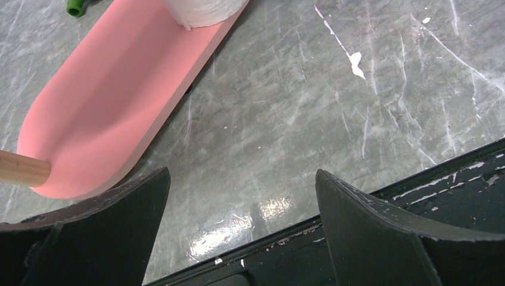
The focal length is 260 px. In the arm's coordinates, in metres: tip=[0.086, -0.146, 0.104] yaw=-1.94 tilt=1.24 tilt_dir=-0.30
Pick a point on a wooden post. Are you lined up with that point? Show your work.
Wooden post: at (25, 171)
Where the gripper would land if it went straight down: (266, 199)
Offset right in the picture ~ -0.241 m
Offset up in the picture ~ 0.025 m
Picture right, in the arm's axes = (cos(yaw), sin(yaw)) = (cos(-1.94), sin(-1.94)) = (-0.361, -0.933)
Picture up, in the arm's axes = (-sin(yaw), cos(yaw)) = (0.933, -0.361)
Move = offset right * picture right + offset up * picture up = -0.241 * (-0.361, -0.933) + 0.025 * (0.933, -0.361) = (0.110, 0.216) m
New position = tip + move = (0.086, -0.146) + (0.110, 0.216) = (0.196, 0.070) m
Length of the move = sqrt(0.110**2 + 0.216**2) = 0.242 m
Lined up (within 0.02 m)? 0.242 >= 0.02, so no
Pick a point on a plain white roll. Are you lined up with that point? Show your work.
Plain white roll: at (195, 13)
Where the gripper would land if it went straight down: (266, 199)
Offset right in the picture ~ -0.074 m
Offset up in the picture ~ 0.202 m
Picture right, in the arm's axes = (cos(yaw), sin(yaw)) = (cos(-1.94), sin(-1.94)) = (-0.361, -0.933)
Picture up, in the arm's axes = (-sin(yaw), cos(yaw)) = (0.933, -0.361)
Move = offset right * picture right + offset up * picture up = -0.074 * (-0.361, -0.933) + 0.202 * (0.933, -0.361) = (0.215, -0.004) m
New position = tip + move = (0.086, -0.146) + (0.215, -0.004) = (0.301, -0.150) m
Length of the move = sqrt(0.215**2 + (-0.004)**2) = 0.215 m
Lined up (within 0.02 m)? 0.215 >= 0.02, so no
